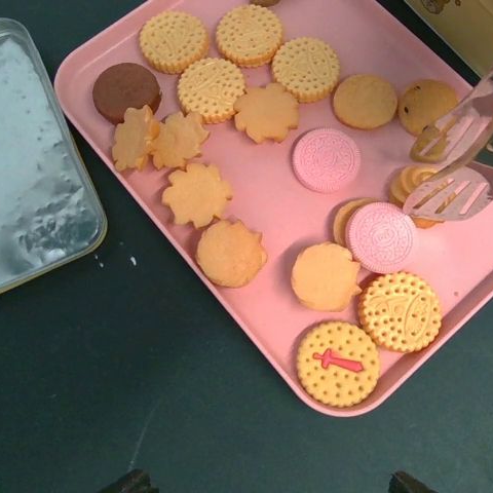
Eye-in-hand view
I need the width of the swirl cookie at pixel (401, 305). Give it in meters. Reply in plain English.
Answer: The width of the swirl cookie at pixel (401, 305) is 0.047 meters.
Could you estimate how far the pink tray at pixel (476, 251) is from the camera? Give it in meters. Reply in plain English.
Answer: The z-distance from the camera to the pink tray at pixel (476, 251) is 0.279 meters.
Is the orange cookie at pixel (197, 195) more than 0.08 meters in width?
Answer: no
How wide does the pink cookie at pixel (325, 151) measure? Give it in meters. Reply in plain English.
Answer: The pink cookie at pixel (325, 151) is roughly 0.044 meters across.
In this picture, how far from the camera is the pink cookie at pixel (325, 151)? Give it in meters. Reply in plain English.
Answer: The distance from the camera to the pink cookie at pixel (325, 151) is 0.291 meters.
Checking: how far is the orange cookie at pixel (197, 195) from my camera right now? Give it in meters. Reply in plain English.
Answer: The distance from the camera to the orange cookie at pixel (197, 195) is 0.277 meters.
